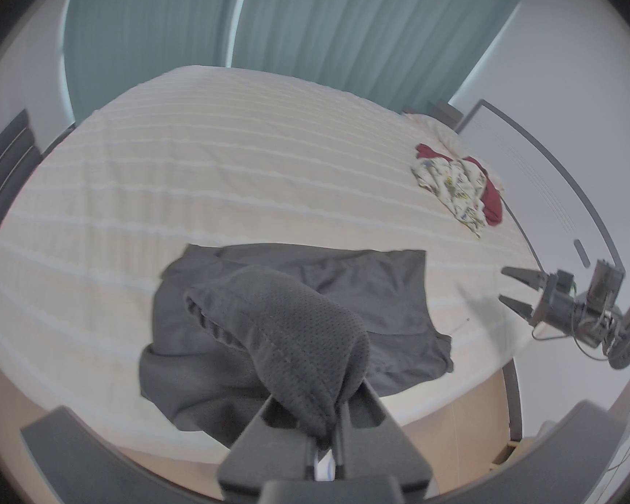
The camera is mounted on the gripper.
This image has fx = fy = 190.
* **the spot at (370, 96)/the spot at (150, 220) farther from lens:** The spot at (370, 96)
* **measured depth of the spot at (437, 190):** 48.1 centimeters
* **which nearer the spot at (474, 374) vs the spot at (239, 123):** The spot at (474, 374)
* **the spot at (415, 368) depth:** 19.6 centimeters
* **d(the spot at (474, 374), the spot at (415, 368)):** 17.3 centimeters
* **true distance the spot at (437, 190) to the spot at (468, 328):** 39.4 centimeters
